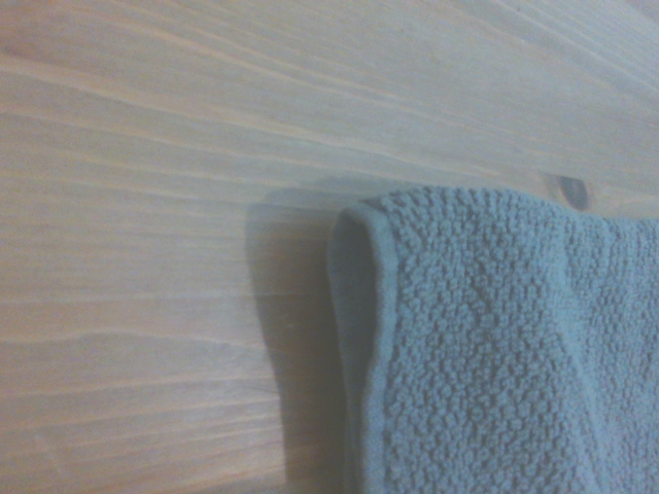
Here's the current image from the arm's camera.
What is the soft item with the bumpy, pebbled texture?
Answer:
A folded towel or cloth
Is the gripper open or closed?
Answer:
It can't be told, because no part of the gripper is visible in this photo.
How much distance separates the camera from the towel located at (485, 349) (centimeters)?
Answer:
About 16.7 cm
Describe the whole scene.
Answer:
A folded, textured blue-grey cloth that looks like a towel lies on a pale wooden surface, filling the lower right of the photo. It casts a shadow to its left, and the wood shows clear grain lines and a dark knot near the cloth's top edge. The picture is slightly blurry.
